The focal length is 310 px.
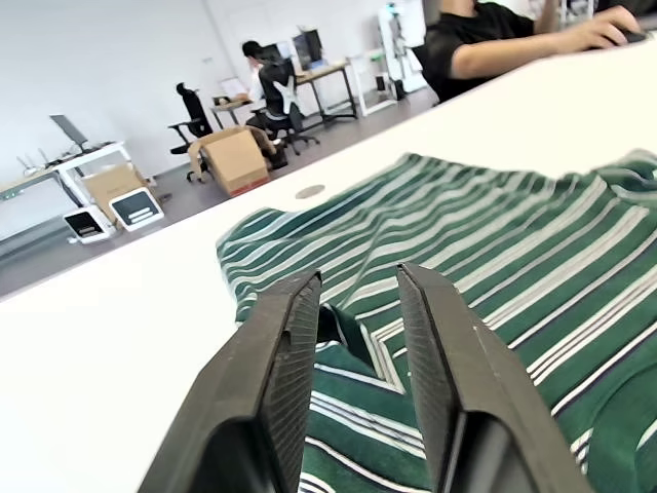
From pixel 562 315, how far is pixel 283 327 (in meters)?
0.179

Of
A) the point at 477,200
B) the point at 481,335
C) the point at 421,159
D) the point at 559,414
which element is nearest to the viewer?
the point at 481,335

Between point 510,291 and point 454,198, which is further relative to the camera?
point 454,198

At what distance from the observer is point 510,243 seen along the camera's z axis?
24.1 cm

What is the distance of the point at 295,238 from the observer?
35.7 centimetres

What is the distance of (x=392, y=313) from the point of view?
0.215 m

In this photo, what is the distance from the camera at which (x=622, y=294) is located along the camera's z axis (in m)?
0.176

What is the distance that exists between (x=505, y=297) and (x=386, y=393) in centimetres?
10.1

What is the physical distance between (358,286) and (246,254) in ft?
0.521

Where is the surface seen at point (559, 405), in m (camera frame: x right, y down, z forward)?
(0.103, 0.066, 0.143)

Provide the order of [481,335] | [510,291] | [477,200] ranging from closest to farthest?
[481,335] < [510,291] < [477,200]

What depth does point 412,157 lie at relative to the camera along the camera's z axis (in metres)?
0.442

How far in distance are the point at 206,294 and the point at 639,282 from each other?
0.331 metres

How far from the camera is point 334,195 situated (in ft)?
1.343

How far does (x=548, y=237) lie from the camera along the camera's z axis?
23.2cm

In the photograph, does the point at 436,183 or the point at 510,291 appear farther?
the point at 436,183

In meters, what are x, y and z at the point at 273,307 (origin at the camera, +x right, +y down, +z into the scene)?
(-0.015, 0.011, 0.073)

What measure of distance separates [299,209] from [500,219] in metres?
0.237

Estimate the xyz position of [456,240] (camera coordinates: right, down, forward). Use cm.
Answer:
(10.3, -1.8, 26.6)

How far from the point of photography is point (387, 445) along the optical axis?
0.486 ft

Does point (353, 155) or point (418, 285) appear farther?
point (353, 155)

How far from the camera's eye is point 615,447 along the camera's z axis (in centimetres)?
12.5

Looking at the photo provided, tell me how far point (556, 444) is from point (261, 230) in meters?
0.365
